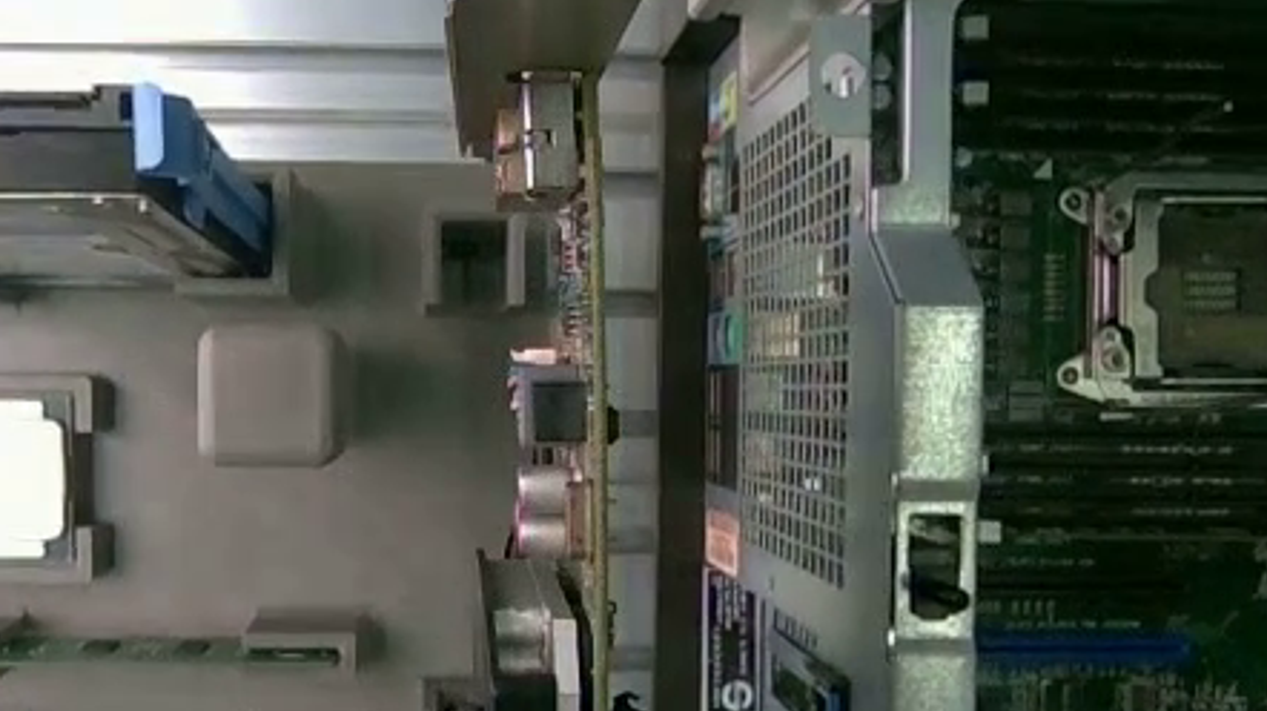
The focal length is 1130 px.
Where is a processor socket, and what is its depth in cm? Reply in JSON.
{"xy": [1213, 268], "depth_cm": 36.1}
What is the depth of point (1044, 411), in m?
0.362
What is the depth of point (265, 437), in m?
0.229
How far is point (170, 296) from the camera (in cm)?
36.6
